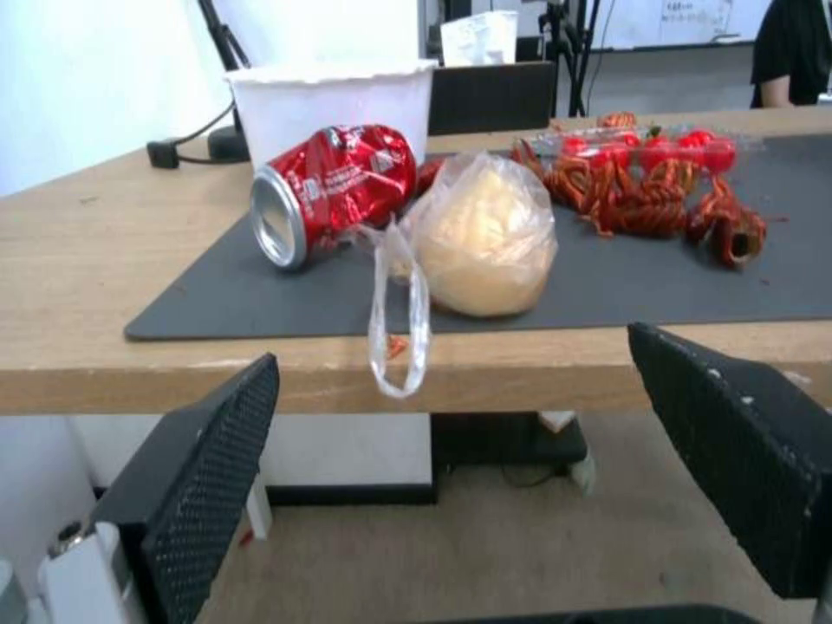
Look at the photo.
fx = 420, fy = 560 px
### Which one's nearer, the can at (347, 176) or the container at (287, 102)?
The can is closer to the camera.

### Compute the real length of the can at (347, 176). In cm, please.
Roughly 14.1 cm.

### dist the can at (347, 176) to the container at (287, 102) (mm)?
Best guess: 106 mm.

